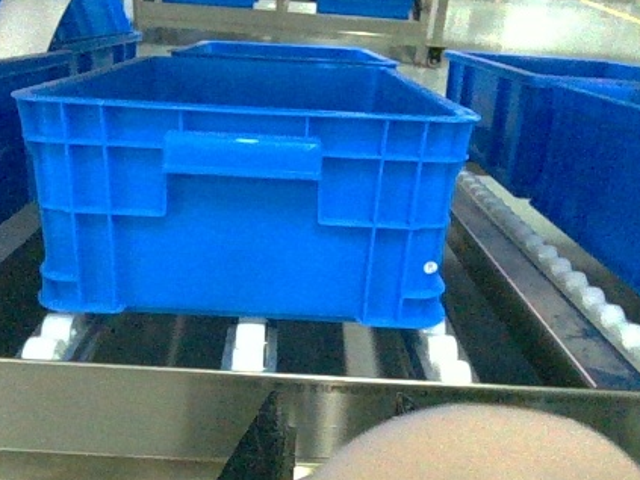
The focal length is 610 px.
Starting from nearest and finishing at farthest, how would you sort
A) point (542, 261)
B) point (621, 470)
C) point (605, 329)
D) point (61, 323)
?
point (621, 470) → point (61, 323) → point (605, 329) → point (542, 261)

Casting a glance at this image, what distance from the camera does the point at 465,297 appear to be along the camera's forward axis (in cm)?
57.1

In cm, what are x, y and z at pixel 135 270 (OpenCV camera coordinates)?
(-13.7, 2.3, 44.6)

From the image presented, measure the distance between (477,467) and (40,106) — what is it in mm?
405

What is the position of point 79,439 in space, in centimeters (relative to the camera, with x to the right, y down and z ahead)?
(-15.7, 13.0, 38.4)

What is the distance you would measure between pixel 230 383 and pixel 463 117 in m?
0.229

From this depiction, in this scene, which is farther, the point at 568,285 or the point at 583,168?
the point at 583,168

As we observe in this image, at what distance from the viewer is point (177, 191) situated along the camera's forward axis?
1.381 ft

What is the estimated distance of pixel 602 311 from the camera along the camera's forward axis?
0.558 metres

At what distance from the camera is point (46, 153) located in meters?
0.413

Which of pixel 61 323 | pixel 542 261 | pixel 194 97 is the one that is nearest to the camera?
pixel 61 323

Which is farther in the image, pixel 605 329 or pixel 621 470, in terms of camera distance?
pixel 605 329

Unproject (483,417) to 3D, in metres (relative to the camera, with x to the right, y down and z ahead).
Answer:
(0.021, 0.023, 0.078)

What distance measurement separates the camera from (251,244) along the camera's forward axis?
0.441 m

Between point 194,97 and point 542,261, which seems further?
point 194,97

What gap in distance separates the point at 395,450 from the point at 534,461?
1.6 centimetres

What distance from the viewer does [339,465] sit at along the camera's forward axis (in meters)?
0.078

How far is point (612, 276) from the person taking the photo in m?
0.689

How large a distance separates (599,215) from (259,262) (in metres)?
0.425

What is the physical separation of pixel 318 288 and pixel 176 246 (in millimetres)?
110

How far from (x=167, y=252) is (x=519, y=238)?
1.414ft

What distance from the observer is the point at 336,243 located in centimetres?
44.5

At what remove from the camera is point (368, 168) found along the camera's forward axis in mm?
420
